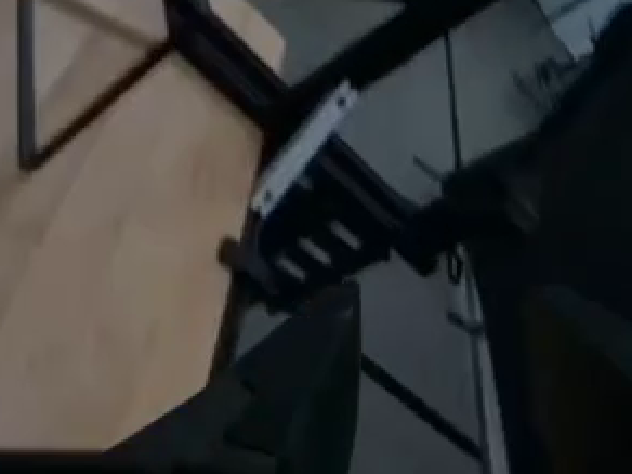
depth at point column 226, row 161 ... 66.4 centimeters
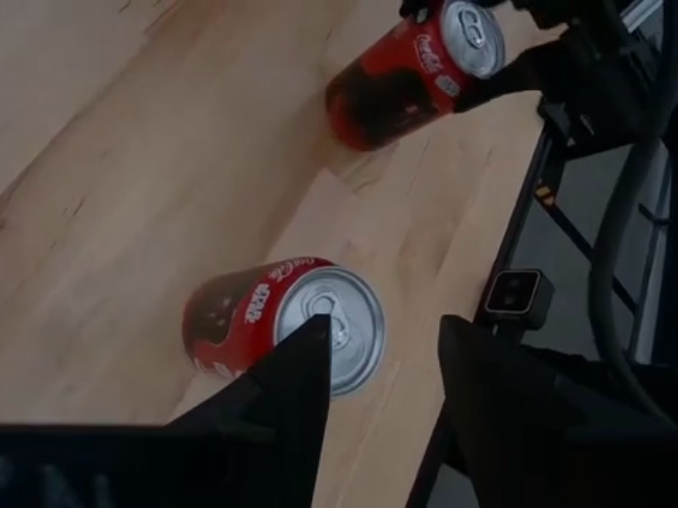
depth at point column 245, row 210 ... 30.7 centimeters
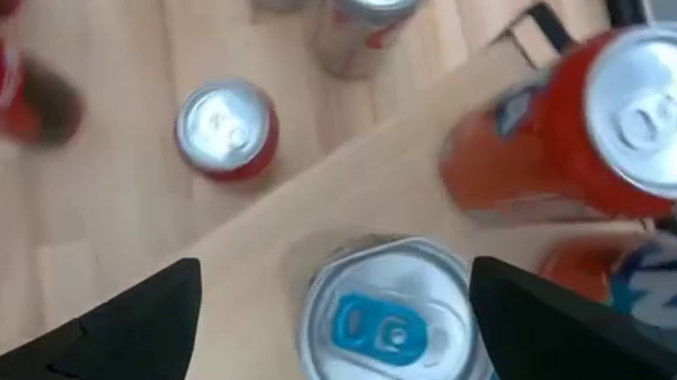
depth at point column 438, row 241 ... 26.7 centimeters
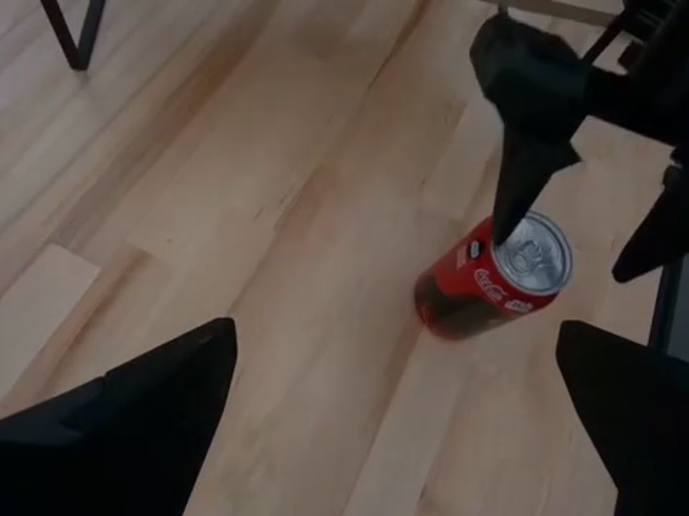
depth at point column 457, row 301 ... 30.6 centimeters
